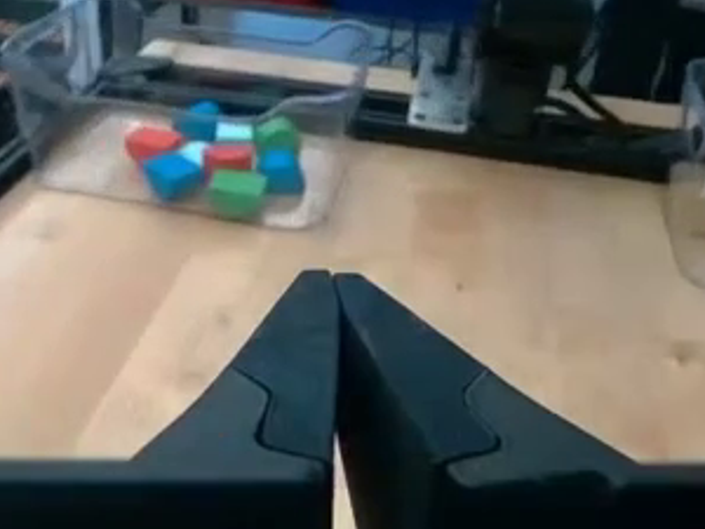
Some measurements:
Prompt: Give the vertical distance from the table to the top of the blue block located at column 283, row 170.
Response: 4.8cm.

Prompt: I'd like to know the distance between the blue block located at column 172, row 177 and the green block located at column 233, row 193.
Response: 4.6cm.

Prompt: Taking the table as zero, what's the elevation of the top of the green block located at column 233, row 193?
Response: 3.0cm.

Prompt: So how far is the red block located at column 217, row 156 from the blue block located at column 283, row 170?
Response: 4.7cm.

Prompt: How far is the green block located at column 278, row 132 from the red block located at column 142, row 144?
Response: 9.9cm.

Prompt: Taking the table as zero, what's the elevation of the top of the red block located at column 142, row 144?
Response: 5.5cm.

